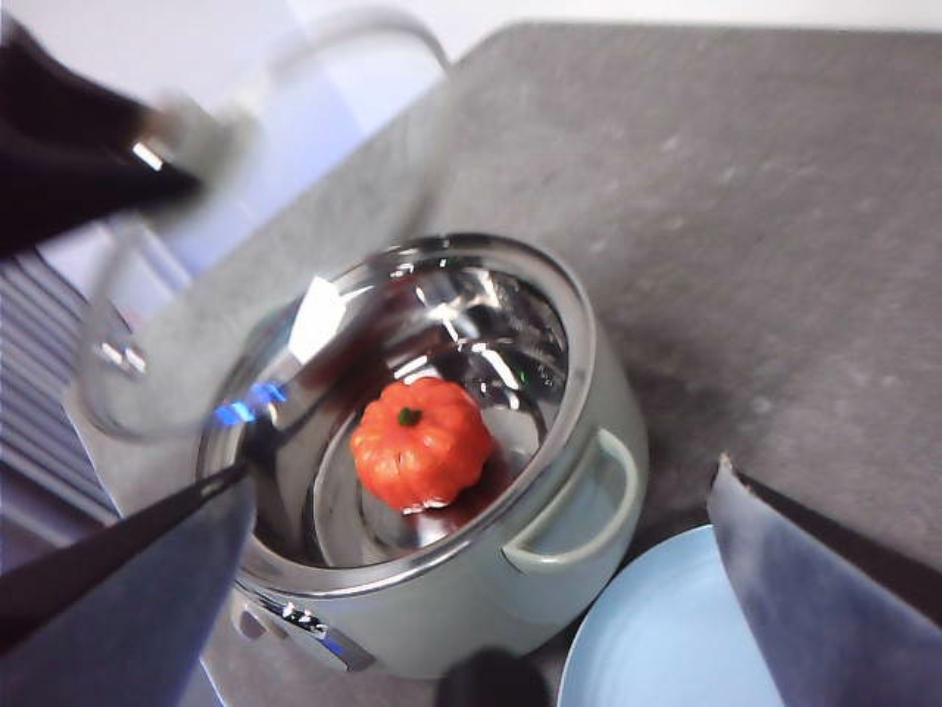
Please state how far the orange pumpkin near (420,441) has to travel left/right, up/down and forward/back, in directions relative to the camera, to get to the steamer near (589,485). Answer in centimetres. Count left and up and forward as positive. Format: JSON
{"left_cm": -8.4, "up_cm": -1.2, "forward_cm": -6.4}
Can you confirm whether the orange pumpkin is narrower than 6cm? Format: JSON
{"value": false}
